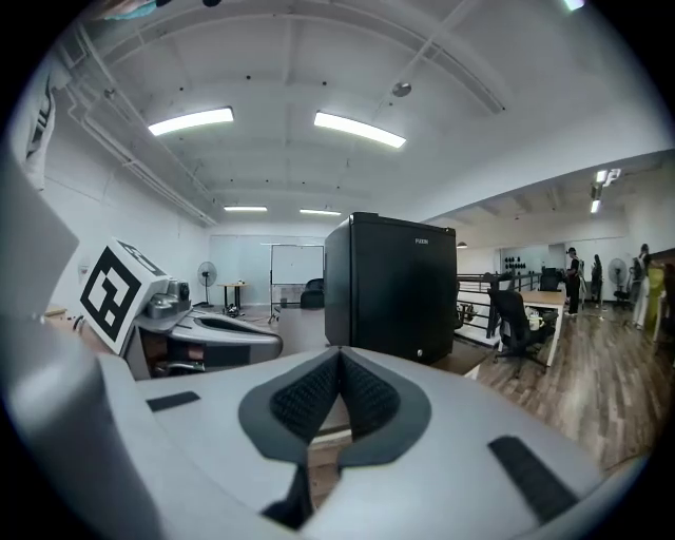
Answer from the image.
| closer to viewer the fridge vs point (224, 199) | The fridge. |
